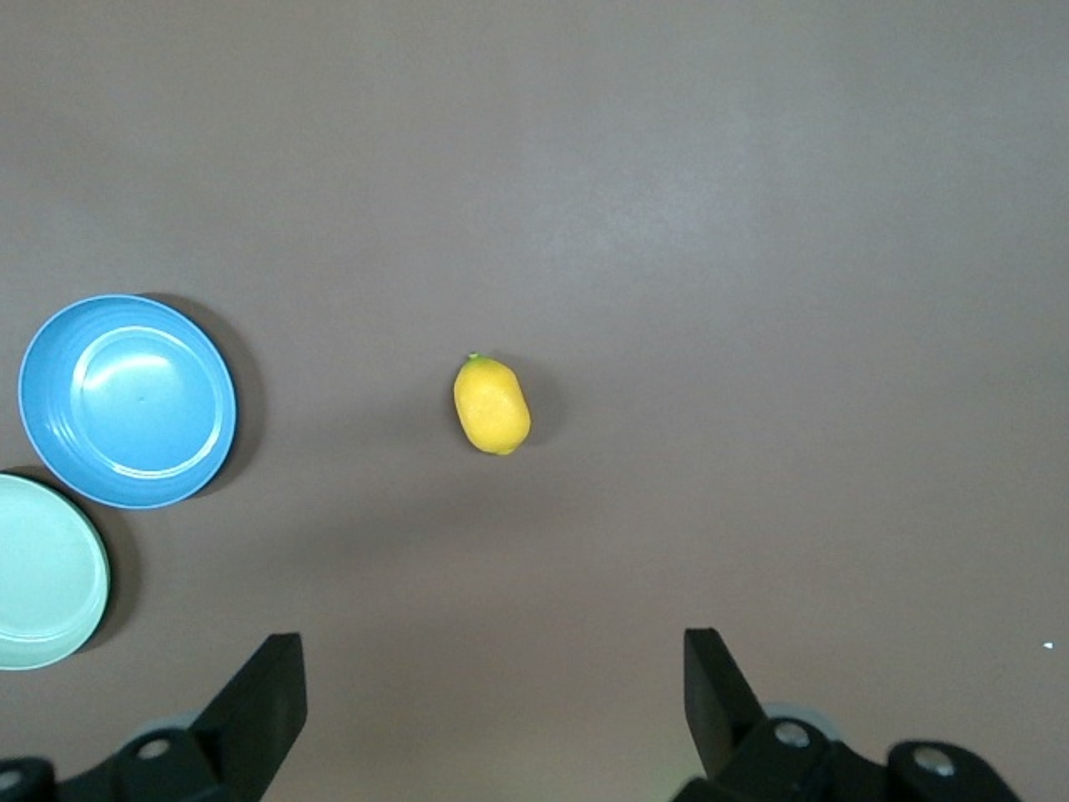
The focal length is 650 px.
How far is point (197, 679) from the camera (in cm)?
65.4
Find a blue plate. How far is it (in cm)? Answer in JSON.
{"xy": [127, 408], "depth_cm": 59.5}
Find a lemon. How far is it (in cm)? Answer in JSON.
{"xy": [491, 408], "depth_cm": 54.1}
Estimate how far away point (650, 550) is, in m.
0.621
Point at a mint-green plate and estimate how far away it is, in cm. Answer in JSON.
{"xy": [54, 560], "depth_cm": 61.3}
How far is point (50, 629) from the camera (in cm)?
62.4
